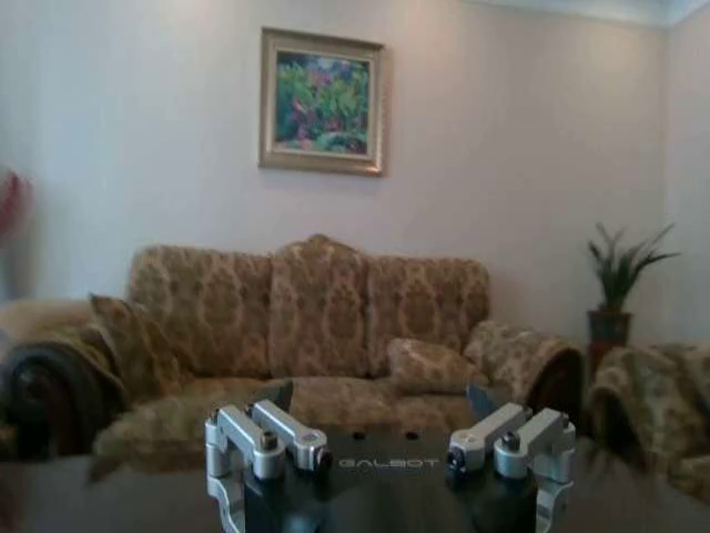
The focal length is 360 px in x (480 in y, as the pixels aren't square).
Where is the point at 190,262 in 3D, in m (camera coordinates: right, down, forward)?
(-0.920, -0.046, 1.980)

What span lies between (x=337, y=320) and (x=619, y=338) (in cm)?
181.6

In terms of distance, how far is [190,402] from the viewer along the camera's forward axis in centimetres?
146.1

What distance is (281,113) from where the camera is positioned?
2.333m

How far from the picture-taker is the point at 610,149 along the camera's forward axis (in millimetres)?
2678

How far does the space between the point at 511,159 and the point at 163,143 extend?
2.336 meters

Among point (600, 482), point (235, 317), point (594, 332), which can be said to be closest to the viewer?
point (600, 482)

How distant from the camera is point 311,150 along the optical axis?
2.380 meters

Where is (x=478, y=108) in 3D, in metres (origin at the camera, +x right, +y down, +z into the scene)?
(0.855, -0.876, 2.543)

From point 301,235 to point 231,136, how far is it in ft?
2.127

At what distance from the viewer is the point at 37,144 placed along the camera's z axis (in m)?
2.132

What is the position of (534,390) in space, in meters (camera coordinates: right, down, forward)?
(0.754, 0.373, 1.535)

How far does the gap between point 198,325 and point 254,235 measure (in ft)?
1.943

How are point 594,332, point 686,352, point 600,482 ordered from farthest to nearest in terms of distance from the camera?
point 594,332 → point 686,352 → point 600,482

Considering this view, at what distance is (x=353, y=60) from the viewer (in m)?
2.392

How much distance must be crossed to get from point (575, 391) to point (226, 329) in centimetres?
170.5

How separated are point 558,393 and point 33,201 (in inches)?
115.48

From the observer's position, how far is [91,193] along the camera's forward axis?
217.0 centimetres

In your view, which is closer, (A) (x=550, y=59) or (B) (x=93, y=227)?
(B) (x=93, y=227)

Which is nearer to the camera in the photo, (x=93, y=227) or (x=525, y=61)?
(x=93, y=227)

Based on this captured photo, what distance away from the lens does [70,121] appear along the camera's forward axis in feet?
7.090

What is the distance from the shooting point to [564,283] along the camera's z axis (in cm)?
260.0

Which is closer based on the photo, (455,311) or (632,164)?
(455,311)
